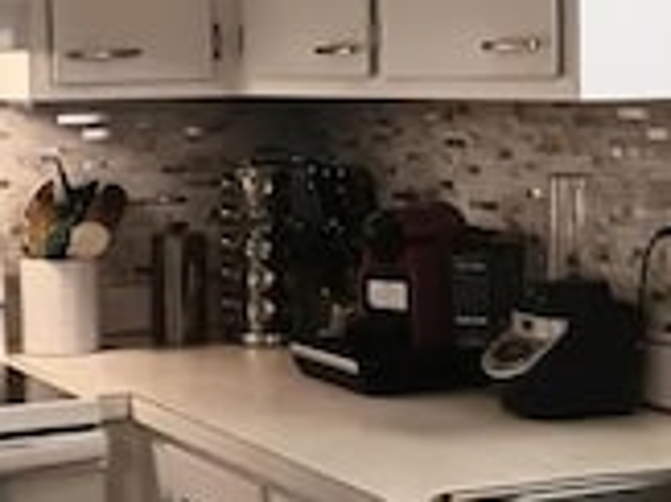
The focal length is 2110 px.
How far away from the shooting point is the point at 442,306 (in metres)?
3.19

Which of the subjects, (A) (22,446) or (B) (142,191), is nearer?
(A) (22,446)

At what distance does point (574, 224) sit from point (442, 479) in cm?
80

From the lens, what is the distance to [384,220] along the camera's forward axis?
329 cm

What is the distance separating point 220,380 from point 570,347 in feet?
2.15

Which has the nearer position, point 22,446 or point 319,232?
point 22,446

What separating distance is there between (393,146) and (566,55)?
1.15m

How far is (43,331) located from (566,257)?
935mm

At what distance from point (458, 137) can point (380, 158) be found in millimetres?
309

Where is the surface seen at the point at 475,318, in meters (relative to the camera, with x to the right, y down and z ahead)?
(0.21, 0.10, 3.16)

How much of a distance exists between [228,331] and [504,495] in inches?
54.7

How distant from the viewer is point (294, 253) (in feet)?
12.1

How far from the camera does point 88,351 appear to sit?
3626mm

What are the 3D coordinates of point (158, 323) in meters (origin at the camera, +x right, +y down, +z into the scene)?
(-0.31, 0.13, 3.75)

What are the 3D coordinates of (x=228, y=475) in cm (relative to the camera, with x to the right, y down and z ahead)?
(-14, 30, 287)

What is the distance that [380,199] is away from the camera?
3.80 metres

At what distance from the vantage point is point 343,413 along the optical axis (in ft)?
9.79

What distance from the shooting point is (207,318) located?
12.4ft

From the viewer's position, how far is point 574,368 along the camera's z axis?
290cm

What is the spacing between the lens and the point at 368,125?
3.84 meters
